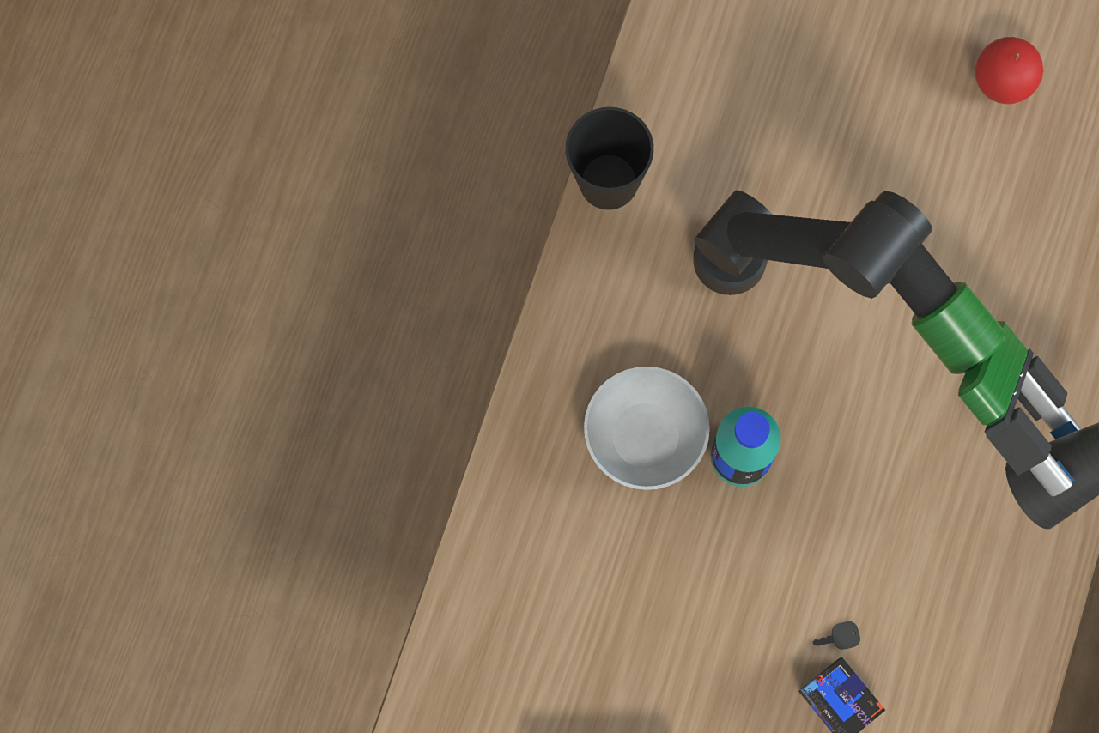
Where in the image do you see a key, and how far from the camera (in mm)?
(841, 636), 1752 mm

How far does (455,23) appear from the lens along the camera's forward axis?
8.486 ft

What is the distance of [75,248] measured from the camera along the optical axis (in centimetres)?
252.7

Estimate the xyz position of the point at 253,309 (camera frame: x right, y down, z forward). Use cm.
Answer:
(-38.9, -7.5, 250.3)

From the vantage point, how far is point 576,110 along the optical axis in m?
2.555

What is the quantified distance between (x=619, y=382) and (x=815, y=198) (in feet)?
0.889

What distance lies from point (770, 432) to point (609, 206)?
0.295 meters

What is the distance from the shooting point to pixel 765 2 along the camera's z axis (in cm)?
189.7

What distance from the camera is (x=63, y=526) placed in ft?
8.018

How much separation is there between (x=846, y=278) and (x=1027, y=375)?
220 millimetres

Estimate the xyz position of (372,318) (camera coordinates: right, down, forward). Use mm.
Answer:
(-233, -63, 2496)

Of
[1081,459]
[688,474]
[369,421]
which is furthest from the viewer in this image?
[369,421]

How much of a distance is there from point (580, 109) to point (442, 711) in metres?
1.053

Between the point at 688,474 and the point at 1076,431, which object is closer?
the point at 1076,431

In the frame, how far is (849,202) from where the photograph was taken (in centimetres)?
184.9

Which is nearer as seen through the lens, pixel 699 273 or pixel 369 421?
pixel 699 273

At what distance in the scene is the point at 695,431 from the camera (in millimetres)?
1783

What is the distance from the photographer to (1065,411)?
1653 millimetres

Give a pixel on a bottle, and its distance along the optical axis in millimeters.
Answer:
(745, 446), 1669 millimeters
